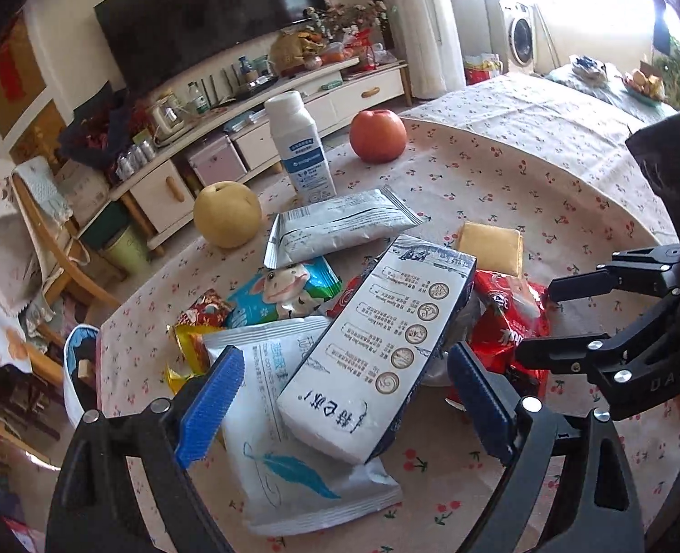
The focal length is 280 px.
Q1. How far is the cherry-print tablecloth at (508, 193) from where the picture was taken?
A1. approximately 25.5 centimetres

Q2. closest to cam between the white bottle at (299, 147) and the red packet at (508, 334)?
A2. the red packet

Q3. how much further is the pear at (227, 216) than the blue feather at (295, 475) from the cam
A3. approximately 15.9 centimetres

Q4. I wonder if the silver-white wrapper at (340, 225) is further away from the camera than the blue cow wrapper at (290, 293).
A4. yep

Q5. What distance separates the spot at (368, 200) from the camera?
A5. approximately 27.7 centimetres

